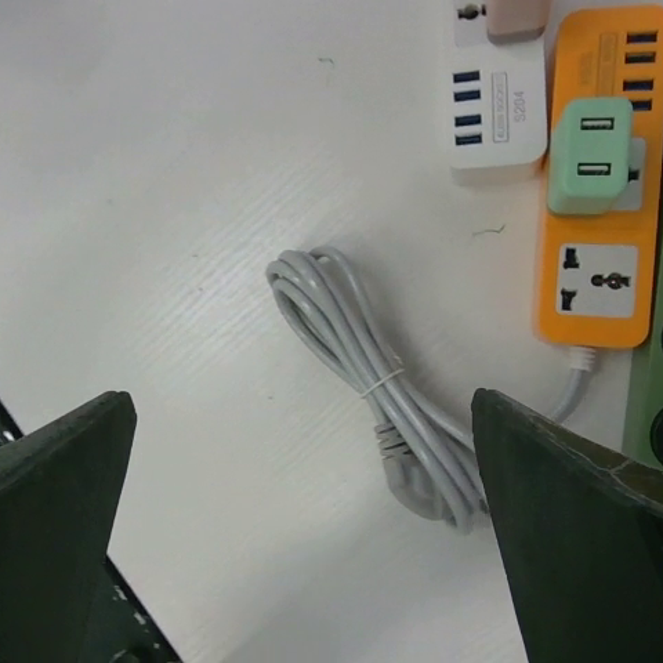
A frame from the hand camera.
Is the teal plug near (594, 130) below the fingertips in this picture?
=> No
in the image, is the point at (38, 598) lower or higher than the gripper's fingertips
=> Lower
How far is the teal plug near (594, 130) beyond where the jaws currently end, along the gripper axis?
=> 0.129 metres
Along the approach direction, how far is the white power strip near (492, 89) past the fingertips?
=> 0.194 metres
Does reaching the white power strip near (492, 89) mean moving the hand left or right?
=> Right
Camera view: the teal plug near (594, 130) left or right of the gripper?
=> Right
